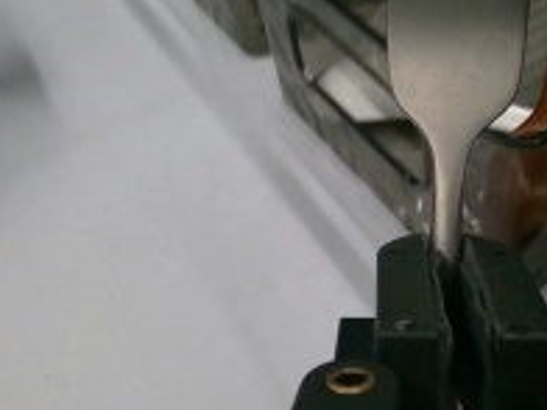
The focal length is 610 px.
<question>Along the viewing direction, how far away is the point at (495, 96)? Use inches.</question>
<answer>3.9 in.</answer>
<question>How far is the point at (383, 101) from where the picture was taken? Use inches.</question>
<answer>9.6 in.</answer>
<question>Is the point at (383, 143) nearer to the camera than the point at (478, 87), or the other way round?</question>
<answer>The point at (478, 87).</answer>
